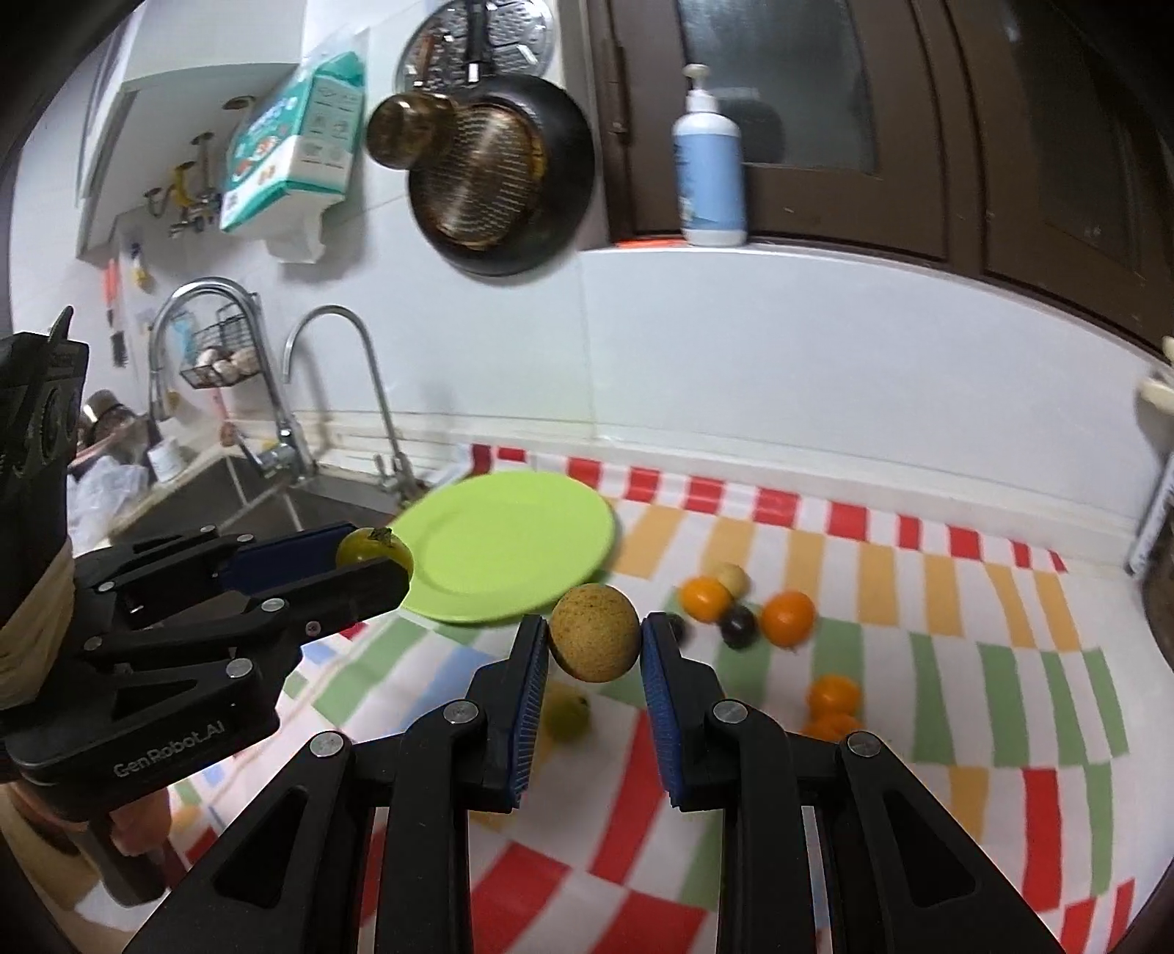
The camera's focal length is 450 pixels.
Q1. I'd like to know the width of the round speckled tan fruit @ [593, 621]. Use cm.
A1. 2.2 cm.

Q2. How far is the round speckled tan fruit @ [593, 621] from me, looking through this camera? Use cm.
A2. 10.9 cm.

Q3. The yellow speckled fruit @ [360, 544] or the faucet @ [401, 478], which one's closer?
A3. The yellow speckled fruit.

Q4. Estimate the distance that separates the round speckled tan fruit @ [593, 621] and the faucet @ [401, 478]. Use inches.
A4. 18.3 in.

